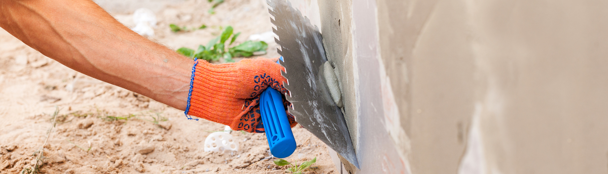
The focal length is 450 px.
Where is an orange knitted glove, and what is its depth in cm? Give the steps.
Pixel: (235, 92)
Opposite edges: (188, 96), (284, 88)
Apparent size = sqrt((284 - 188)^2 + (96 - 88)^2) = 96 px
True size: about 13.5 cm
Depth = focal length * true size / apparent size = 450 * 13.5 / 96 = 63.3 cm
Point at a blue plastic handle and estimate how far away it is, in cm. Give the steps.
Pixel: (276, 123)
Opposite edges: (280, 58), (285, 156)
Apparent size = sqrt((285 - 280)^2 + (156 - 58)^2) = 98 px
True size: about 12.5 cm
Depth = focal length * true size / apparent size = 450 * 12.5 / 98 = 57.4 cm
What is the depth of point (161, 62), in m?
0.634
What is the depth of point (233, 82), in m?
0.614
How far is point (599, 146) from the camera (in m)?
0.274
